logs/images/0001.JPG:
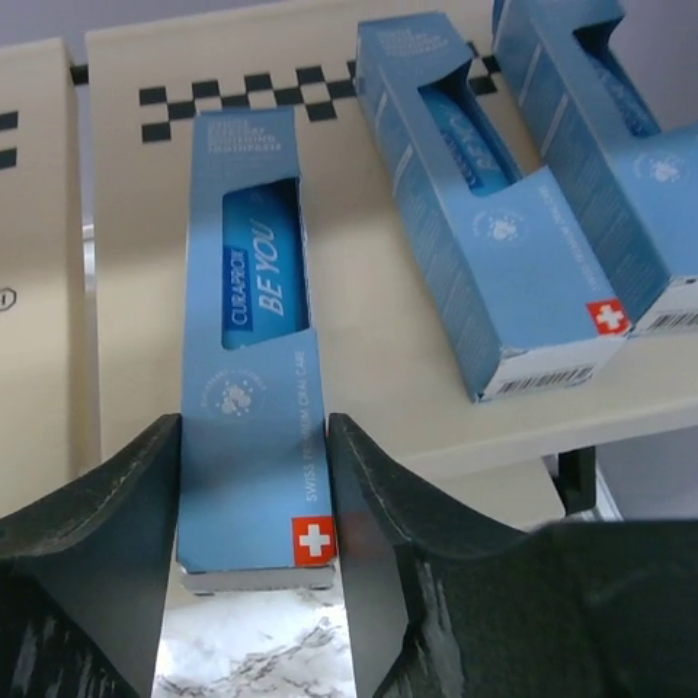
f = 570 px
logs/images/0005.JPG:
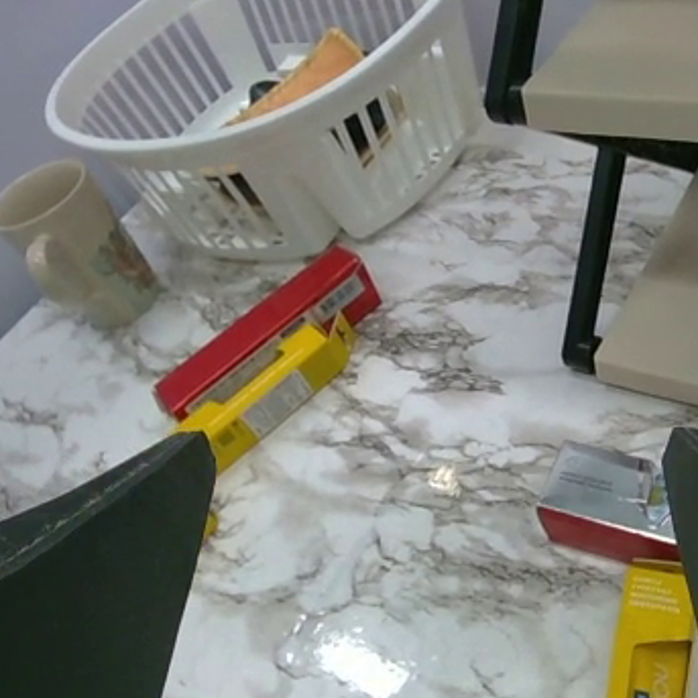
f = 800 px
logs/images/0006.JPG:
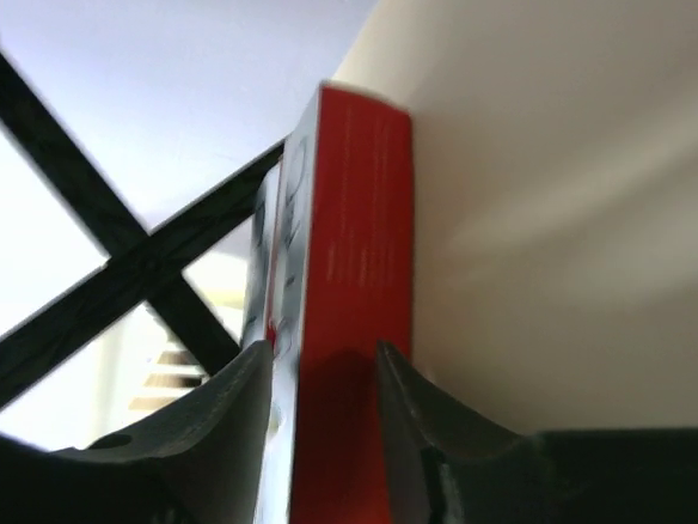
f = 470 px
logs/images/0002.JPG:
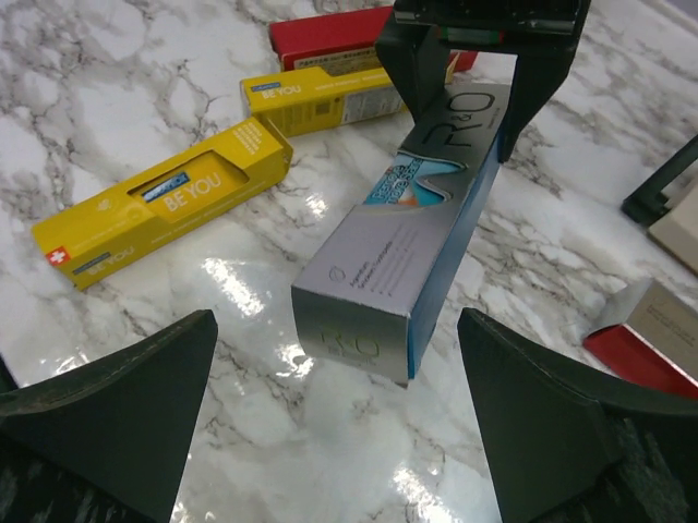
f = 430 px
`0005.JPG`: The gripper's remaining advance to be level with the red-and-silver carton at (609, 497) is 14 centimeters.
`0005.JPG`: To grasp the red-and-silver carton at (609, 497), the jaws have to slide right.
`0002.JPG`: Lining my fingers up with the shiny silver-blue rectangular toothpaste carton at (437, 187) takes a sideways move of 4 centimeters right.
